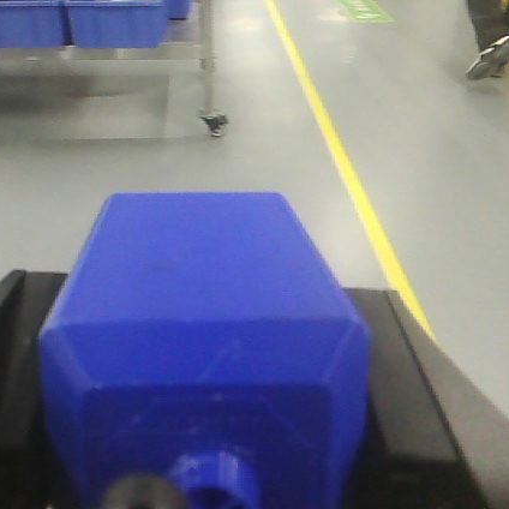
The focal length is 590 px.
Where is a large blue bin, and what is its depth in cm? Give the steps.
Location: (203, 340)
Opposite edges: (41, 351), (367, 351)
Size in pixels = 367 - 41 = 326 px
Real size: about 4.3 cm
Depth = focal length * real size / size in pixels = 590 * 4.3 / 326 = 7.8 cm
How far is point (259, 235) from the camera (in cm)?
10.6
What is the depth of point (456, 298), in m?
1.543
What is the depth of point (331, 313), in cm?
7.9
